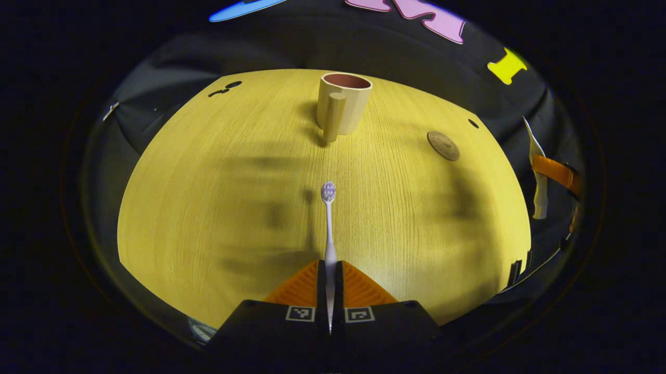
**Camera-to-round brown cork coaster seen at (443, 144) range (cm)? Tell me briefly.**
The depth is 29.6 centimetres.

**What is the true 3D distance from the round brown cork coaster seen at (443, 144) to the yellow wooden desktop seen at (208, 208) (cm)? Tell me briefly.**
Roughly 44.5 centimetres in a straight line.

**If I drew a straight line from the spot at pixel (439, 160) to the handle seen at (334, 118), how long would it be (cm)? Tell me briefly.**
Approximately 22.4 centimetres.

